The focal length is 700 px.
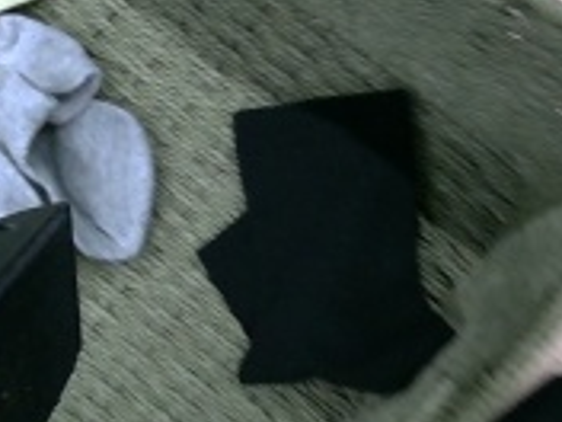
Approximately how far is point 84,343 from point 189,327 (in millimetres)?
45

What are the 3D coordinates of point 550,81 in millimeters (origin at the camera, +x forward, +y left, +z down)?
(200, -78, -37)

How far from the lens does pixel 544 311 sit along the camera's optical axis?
173 mm

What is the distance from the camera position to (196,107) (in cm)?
29.4

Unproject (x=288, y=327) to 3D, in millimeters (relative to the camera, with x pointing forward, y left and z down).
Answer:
(259, -3, 43)

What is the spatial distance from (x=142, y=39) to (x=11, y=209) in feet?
0.297

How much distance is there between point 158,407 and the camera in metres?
0.287

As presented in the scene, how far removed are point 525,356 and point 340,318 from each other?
9.0cm

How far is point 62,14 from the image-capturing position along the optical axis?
0.298 meters

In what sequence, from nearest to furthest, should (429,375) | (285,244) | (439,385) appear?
(439,385)
(429,375)
(285,244)

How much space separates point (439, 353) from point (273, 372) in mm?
66

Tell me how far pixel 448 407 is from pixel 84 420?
0.557 feet

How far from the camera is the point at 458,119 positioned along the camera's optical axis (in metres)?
0.280

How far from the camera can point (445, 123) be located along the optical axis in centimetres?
28.8

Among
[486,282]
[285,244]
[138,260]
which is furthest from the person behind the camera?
[138,260]

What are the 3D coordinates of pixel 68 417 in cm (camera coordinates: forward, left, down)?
(28.8, 8.8, 8.6)

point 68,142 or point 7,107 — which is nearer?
point 7,107

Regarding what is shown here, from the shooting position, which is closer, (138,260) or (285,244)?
(285,244)

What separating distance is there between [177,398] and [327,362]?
0.075 meters

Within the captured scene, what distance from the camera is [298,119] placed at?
0.277 m

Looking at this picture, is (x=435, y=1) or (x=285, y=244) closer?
(x=435, y=1)

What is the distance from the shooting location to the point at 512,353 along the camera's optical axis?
0.170 m

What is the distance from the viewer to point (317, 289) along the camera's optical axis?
0.258 metres
